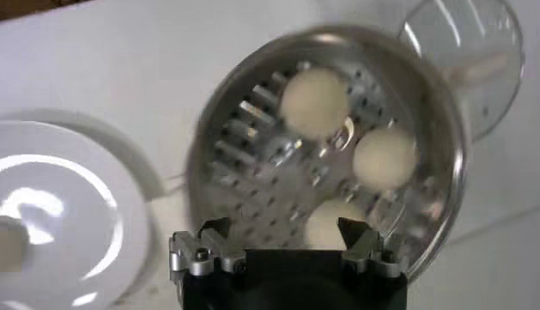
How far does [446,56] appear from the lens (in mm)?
511

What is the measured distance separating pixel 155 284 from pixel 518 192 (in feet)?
2.482

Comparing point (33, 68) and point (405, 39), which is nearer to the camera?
point (33, 68)

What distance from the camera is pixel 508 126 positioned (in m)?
0.568

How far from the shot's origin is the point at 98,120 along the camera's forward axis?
421 mm

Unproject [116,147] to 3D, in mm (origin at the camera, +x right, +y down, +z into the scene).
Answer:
(-236, -12, 431)

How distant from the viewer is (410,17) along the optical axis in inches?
19.15

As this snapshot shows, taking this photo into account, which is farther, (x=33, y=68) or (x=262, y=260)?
(x=33, y=68)

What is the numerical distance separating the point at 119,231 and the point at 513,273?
765mm

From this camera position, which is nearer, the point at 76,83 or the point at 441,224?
the point at 441,224

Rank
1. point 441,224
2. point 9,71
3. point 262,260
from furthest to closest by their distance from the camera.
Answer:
point 9,71 → point 441,224 → point 262,260

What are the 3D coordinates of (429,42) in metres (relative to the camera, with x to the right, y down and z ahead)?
(0.287, -0.202, 0.501)

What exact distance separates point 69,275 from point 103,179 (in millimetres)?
170

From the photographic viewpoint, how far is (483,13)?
1.674ft

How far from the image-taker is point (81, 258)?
44.8 cm

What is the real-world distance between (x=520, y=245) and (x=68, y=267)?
84.8 centimetres

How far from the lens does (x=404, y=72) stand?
32.0 cm

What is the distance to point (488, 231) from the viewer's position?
1.867ft

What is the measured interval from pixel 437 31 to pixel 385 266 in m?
0.512

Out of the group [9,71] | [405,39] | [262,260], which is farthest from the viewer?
[405,39]

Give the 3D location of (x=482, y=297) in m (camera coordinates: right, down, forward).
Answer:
(0.446, 0.298, 0.579)

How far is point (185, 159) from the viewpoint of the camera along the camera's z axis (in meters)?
0.457

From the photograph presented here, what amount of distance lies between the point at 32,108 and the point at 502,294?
919mm
